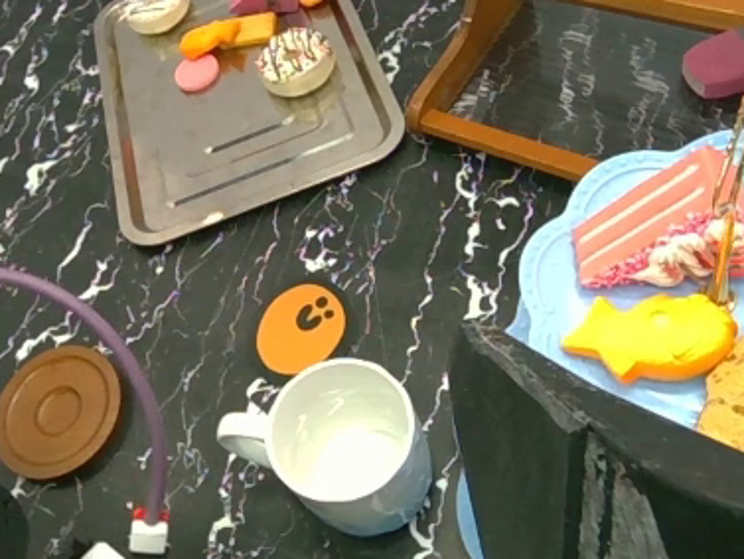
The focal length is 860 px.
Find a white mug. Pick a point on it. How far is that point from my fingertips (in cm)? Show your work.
Where the fingertips would meet: at (205, 340), depth ≈ 14.9 cm
White mug: at (338, 441), depth ≈ 53.4 cm
Ahead = object depth − fingertip depth = 53.4 − 14.9 = 38.5 cm
Right of the fingertips ≈ 6.3 cm
Down from the fingertips ≈ 10.9 cm
Distance = √(ahead² + right² + down²) = √(38.5² + 6.3² + 10.9²) = 40.5 cm
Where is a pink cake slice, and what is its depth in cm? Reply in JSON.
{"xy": [646, 239], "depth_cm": 34.7}
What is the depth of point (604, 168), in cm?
39.1
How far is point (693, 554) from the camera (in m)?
0.07
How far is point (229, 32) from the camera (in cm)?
83.2
